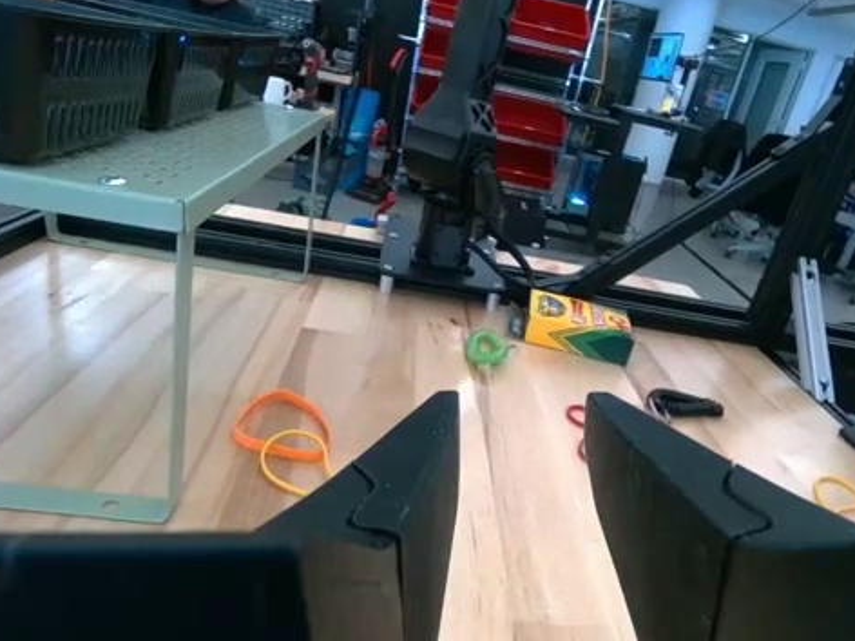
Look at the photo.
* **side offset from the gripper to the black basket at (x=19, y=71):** Left: 16.2 cm
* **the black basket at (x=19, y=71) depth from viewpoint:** 19.4 cm
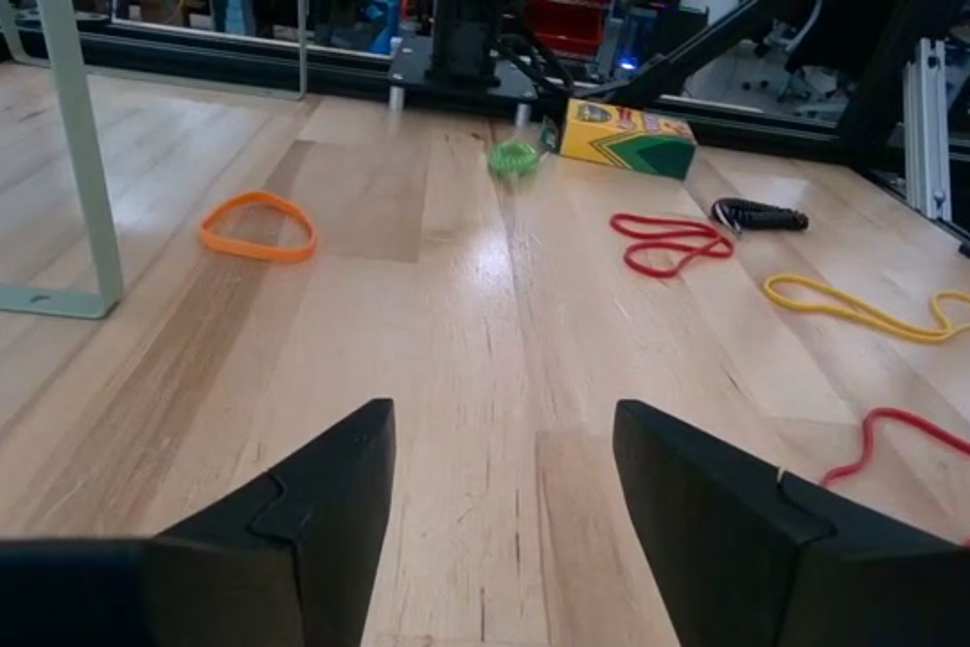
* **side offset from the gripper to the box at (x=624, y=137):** Right: 11.2 cm
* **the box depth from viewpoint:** 42.7 cm
